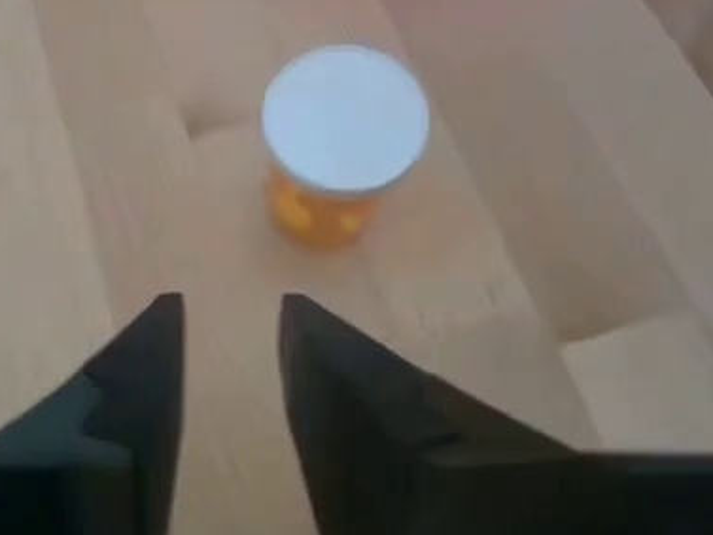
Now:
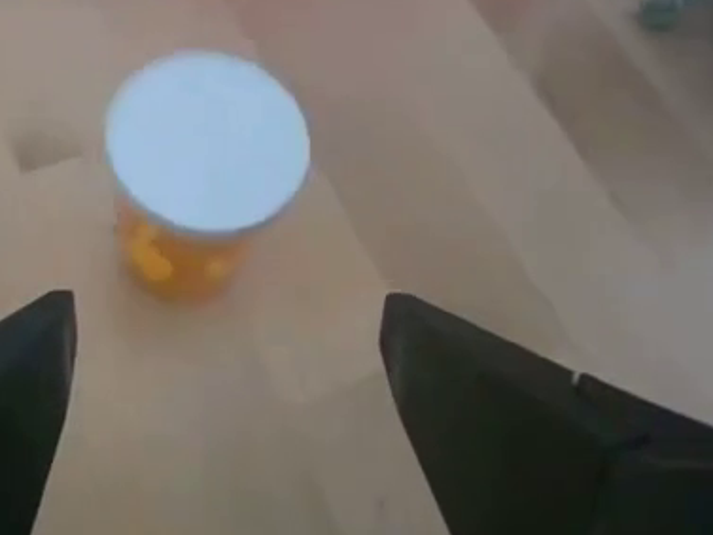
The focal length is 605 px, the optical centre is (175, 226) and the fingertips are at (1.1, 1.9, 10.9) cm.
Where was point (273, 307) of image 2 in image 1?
[397, 254]
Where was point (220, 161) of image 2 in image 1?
[352, 135]
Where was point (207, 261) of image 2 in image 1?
[340, 214]
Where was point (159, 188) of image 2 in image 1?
[303, 156]
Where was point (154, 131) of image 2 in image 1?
[300, 112]
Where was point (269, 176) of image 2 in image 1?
[391, 147]
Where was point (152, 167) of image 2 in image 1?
[297, 140]
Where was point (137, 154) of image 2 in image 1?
[285, 129]
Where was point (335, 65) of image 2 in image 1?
[471, 38]
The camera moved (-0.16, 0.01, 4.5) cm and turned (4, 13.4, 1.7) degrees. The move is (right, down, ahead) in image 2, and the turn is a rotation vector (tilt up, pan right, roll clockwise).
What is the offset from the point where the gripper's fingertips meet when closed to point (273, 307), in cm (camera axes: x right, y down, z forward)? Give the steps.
Match in image 1: (397, 254)
Lens distortion: small
Corrected for the turn = (397, 254) rotated by (-4, -13.4, -1.7) degrees = (249, 290)
Disparity in x = 249 - 273 = -24 px
Pixels from centre = 249 - 175 = 74 px
Depth = (focal length × move right - pixels from centre × move ahead) / disparity = (605 × (-0.16) - 74 × 4.5) / (-24) = (-96.8 - 333) / (-24) = -429.8 / (-24) = 17.9 cm
Right of the camera = (x - centre x) × depth / focal length = (273 - 175) × 17.9 / 605 = 2.9 cm
Down from the camera = (y - centre y) × depth / focal length = (307 - 226) × 17.9 / 605 = 2.4 cm
From the fingertips = (right, down, depth) - fingertips = (2.9, 2.4, 17.9) - (1.1, 1.9, 10.9) = (1.8, 0.5, 7.0) cm
Would closing now pinch that exact spot? no
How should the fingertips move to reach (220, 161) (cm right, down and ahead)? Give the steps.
Match in image 1: (352, 135)
Lens distortion: small, but the shift is too small to rely on once the turn is undone
Depth ≈ 13.2 cm
Right of the camera = (x - centre x) × depth / focal length = (220 - 175) × 13.2 / 605 = 1.0 cm
Down from the camera = (y - centre y) × depth / focal length = (161 - 226) × 13.2 / 605 = -1.4 cm
From the fingertips = (right, down, depth) - fingertips = (1.0, -1.4, 13.2) - (1.1, 1.9, 10.9) = (-0.1, -3.3, 2.3) cm
Would closing now pinch that exact spot? no
